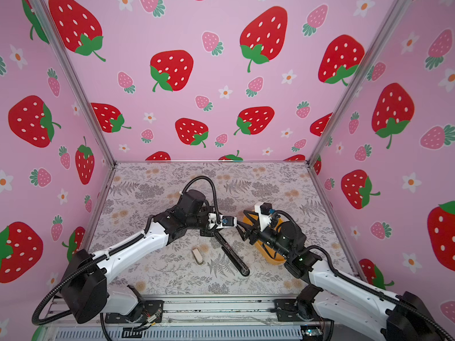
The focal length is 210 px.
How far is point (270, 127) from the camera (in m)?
1.101
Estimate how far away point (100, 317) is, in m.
0.720
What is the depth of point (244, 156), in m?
1.260
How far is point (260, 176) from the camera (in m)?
1.176
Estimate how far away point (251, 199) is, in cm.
107.3
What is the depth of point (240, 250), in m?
0.906
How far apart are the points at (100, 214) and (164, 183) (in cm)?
34.8
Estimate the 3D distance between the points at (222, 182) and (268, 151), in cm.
34.0
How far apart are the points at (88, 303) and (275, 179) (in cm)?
101.4
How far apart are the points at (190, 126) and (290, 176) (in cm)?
61.9
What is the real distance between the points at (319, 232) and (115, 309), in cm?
87.9
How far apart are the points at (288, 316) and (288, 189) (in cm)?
60.2
